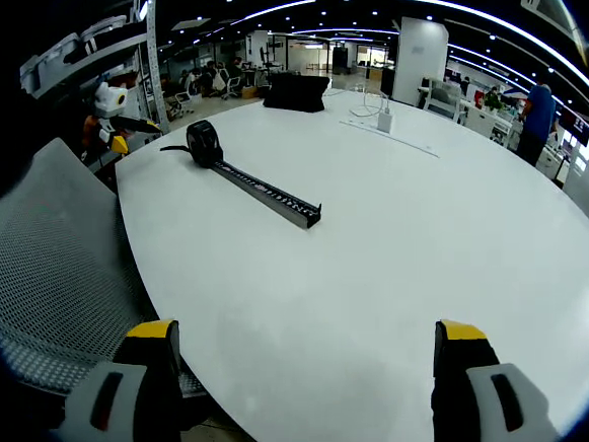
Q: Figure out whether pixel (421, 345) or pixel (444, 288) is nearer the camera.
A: pixel (421, 345)
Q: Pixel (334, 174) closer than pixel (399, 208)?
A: No.
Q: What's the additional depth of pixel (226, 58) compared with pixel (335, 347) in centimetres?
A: 434
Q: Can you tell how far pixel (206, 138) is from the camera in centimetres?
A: 35
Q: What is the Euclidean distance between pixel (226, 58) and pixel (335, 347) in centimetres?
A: 662
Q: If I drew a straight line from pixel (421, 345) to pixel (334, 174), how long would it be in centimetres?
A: 28
